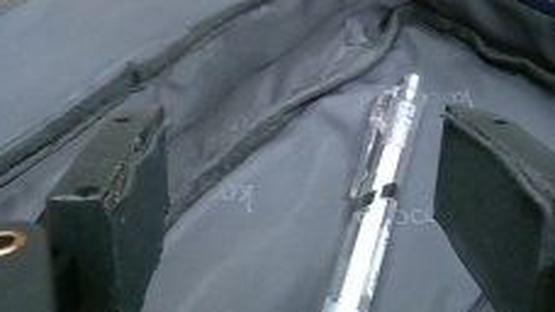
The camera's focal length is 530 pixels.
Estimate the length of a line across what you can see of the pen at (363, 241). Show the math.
Real size ≈ 1.2 cm
Edges: (346, 237), (386, 247)
Size in pixels = √((386 - 346)² + (247 - 237)²) = 41 px
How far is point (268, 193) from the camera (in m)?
0.166
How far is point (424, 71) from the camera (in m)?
0.204
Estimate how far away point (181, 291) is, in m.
0.149
